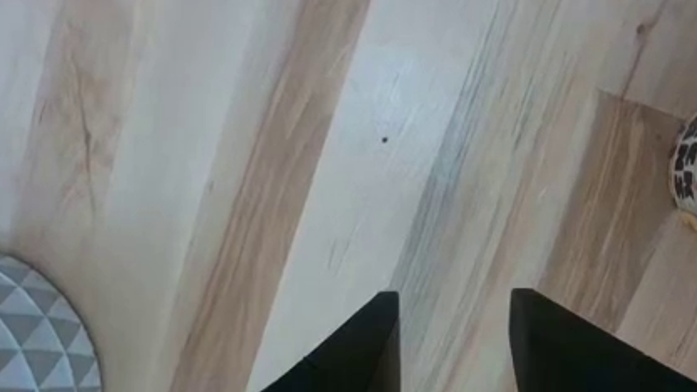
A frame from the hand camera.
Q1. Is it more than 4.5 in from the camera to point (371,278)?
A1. Yes

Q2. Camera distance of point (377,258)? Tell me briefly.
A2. I'd estimate 8.6 in.

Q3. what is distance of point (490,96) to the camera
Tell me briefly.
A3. Somewhere near 7.9 in.

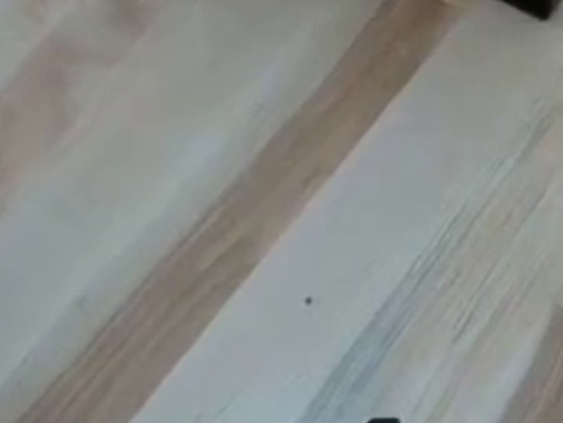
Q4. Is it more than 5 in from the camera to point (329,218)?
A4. Yes

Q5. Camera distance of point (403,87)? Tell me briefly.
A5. I'd estimate 11.9 in.

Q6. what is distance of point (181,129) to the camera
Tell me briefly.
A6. Somewhere near 12.2 in.

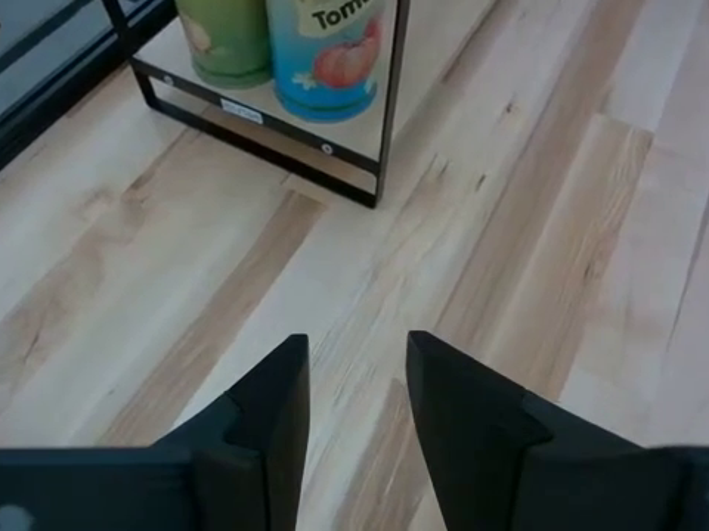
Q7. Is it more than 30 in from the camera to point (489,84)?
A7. No

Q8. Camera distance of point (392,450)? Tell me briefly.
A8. I'd estimate 10.0 in.

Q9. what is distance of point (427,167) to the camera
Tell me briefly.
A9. Somewhere near 13.8 in.

